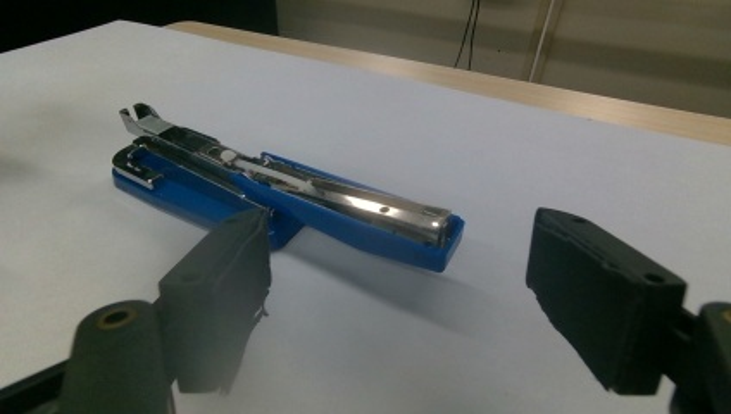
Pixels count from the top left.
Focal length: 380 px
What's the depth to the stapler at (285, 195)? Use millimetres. About 174 millimetres from the camera.
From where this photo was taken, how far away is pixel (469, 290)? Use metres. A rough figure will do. That's 0.17 metres.
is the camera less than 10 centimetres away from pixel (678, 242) no
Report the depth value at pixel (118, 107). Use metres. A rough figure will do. Close to 0.31 metres.
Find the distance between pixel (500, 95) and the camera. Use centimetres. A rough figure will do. About 37 centimetres from the camera.
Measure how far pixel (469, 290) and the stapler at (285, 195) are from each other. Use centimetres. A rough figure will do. The distance is about 9 centimetres.
